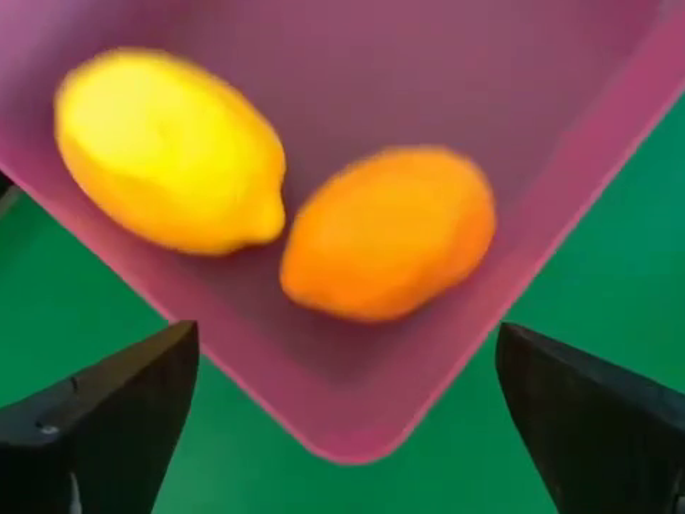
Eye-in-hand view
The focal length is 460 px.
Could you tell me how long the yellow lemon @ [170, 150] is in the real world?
9 centimeters
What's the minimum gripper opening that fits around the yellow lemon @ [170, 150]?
6 centimeters
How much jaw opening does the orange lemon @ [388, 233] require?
6 centimeters
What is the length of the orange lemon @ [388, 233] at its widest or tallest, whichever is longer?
8 centimeters
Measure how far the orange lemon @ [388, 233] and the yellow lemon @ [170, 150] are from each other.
8 centimeters
